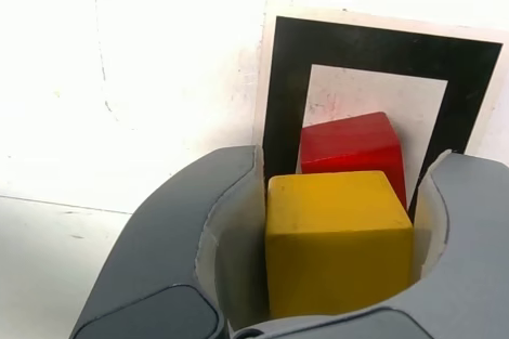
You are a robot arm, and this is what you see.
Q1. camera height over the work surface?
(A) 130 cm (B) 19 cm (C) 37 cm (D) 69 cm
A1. B

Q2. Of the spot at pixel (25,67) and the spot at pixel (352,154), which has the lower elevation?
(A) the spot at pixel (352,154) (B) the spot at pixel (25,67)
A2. B

